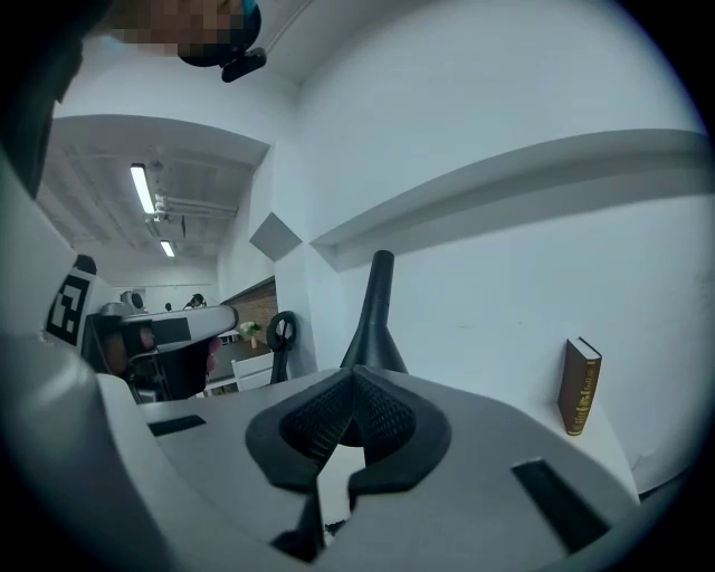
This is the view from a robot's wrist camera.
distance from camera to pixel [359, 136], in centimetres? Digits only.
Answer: 56.1
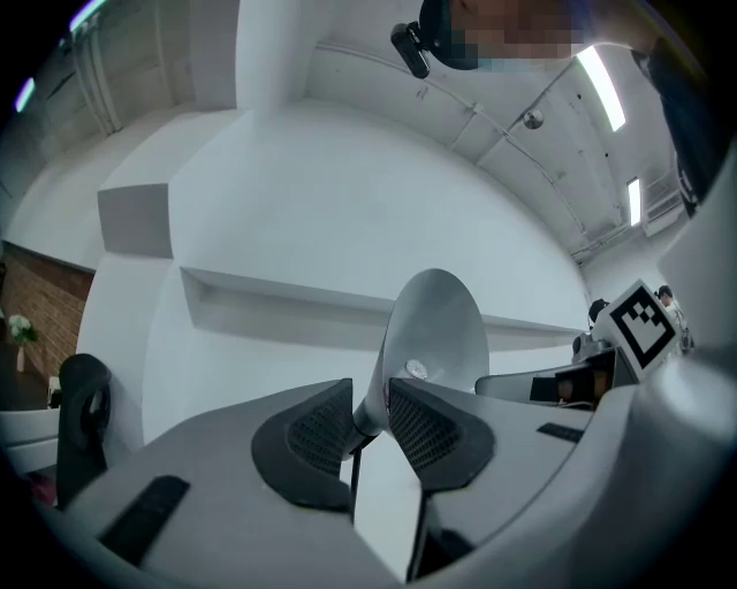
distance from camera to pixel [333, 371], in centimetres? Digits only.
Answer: 54.3
